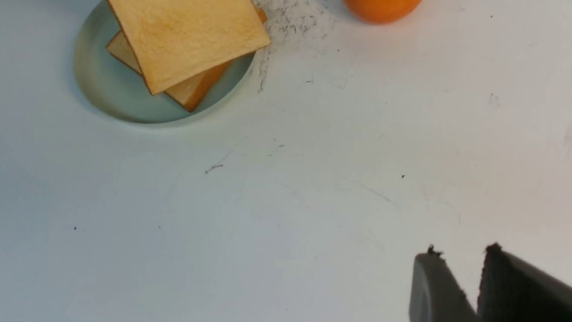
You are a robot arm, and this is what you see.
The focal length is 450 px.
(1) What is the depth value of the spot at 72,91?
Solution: Roughly 46.1 centimetres.
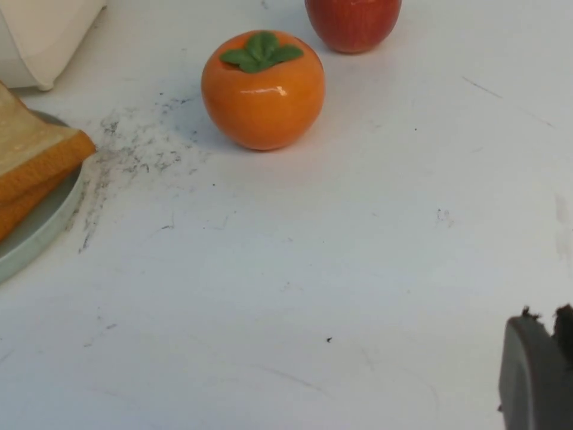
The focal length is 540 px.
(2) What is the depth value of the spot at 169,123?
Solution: Roughly 41.3 centimetres.
